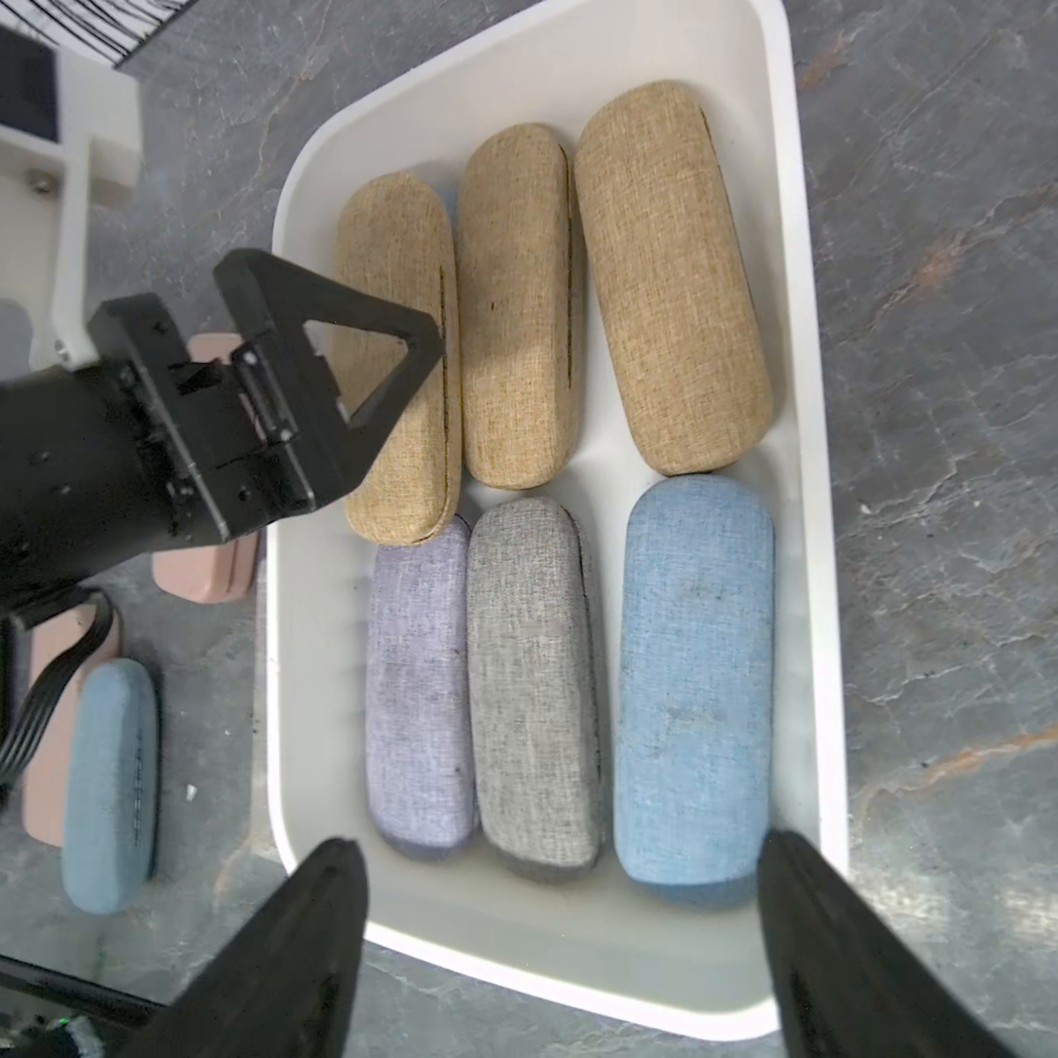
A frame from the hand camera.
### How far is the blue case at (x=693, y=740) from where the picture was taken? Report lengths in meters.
about 0.227 m

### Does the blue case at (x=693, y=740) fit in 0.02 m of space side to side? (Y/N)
N

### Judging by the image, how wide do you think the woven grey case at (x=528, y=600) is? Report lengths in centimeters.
about 5.8 cm

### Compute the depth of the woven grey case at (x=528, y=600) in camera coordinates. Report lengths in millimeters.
about 258 mm

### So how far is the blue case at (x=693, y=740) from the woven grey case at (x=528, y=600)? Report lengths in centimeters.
about 8.5 cm

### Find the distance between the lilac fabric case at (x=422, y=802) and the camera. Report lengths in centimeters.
about 27.7 cm

